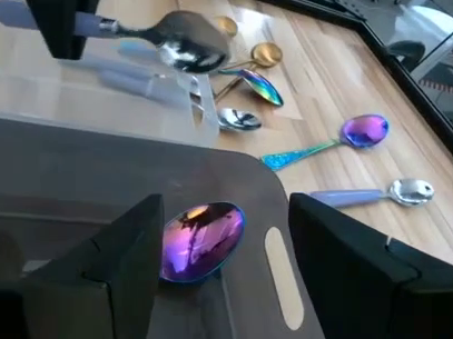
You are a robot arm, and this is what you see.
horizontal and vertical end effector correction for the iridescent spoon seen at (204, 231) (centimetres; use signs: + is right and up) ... -0.7, -6.9
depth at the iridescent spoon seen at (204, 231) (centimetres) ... 21.6
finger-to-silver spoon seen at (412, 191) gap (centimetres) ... 35.1
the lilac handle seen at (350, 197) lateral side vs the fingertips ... right
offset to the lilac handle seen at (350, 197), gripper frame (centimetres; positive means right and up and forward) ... 13.8, -11.6, 21.6
